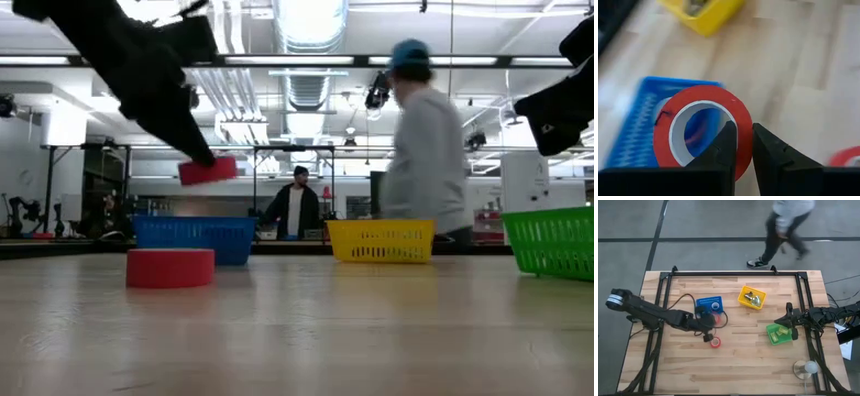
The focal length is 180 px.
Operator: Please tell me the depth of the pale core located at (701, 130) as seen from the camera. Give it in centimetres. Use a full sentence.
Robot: The range from the camera to the pale core located at (701, 130) is 22 cm.
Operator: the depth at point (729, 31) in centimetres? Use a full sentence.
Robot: Point (729, 31) is at a depth of 34 cm.
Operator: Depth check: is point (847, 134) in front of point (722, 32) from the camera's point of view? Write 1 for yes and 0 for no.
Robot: 1
